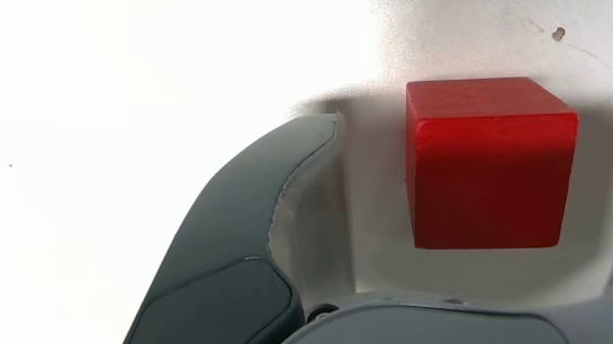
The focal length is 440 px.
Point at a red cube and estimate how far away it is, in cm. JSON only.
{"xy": [492, 142], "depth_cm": 11.3}
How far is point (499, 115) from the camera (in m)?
0.11
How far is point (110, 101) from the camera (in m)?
0.16
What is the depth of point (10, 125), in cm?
16.3
